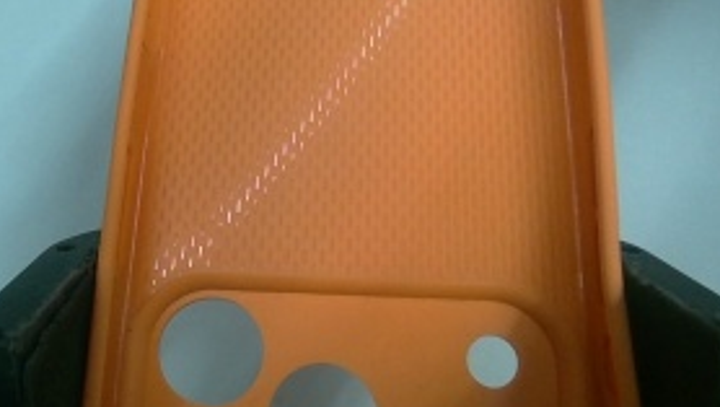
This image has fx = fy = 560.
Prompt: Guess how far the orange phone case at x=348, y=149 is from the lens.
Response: 8.7cm.

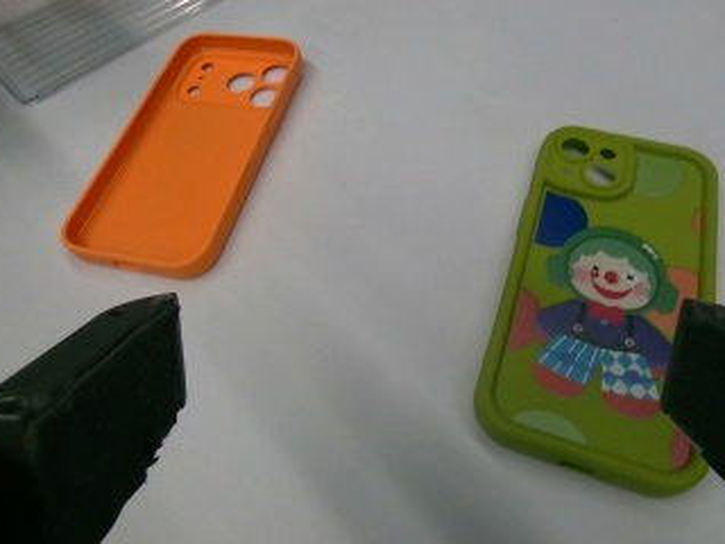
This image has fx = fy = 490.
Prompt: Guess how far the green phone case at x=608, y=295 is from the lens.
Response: 18.4cm.

